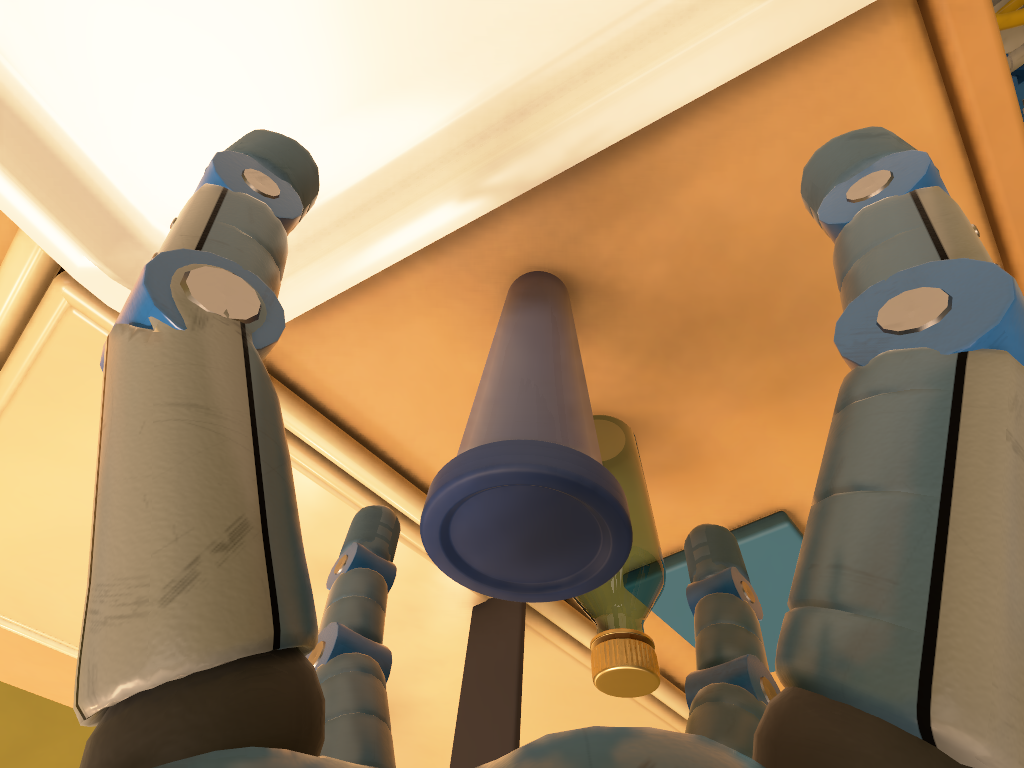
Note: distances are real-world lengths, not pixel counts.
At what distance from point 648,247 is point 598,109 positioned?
70 mm

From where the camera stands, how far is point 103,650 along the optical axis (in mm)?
39

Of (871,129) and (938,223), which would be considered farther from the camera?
(871,129)

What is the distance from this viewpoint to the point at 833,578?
0.145ft

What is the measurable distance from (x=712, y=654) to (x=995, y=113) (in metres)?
0.217

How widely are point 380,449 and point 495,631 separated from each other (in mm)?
148

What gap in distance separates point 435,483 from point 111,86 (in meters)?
0.209

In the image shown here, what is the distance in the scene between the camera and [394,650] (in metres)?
0.395

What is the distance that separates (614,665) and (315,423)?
193 mm

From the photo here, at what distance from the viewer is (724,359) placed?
0.777 ft

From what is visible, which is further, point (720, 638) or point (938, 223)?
point (720, 638)

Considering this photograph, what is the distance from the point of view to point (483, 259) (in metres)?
0.216

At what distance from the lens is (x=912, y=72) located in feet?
0.546

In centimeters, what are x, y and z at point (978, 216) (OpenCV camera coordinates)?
(19.3, -6.9, 19.3)

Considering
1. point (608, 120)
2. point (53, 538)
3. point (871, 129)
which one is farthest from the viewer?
point (53, 538)

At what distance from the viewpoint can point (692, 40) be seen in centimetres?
14.3

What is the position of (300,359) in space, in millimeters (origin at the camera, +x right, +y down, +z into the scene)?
(-116, -13, 255)

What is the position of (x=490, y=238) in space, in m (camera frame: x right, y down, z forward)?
(-0.010, -0.066, 0.210)

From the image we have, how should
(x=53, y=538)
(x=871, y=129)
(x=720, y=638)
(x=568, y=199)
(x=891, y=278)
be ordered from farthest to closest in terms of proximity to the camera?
(x=53, y=538)
(x=568, y=199)
(x=720, y=638)
(x=871, y=129)
(x=891, y=278)

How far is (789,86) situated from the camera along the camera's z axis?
0.562 ft

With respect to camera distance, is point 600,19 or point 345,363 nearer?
point 600,19

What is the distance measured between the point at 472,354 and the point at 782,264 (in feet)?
0.496

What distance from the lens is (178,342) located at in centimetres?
5.5
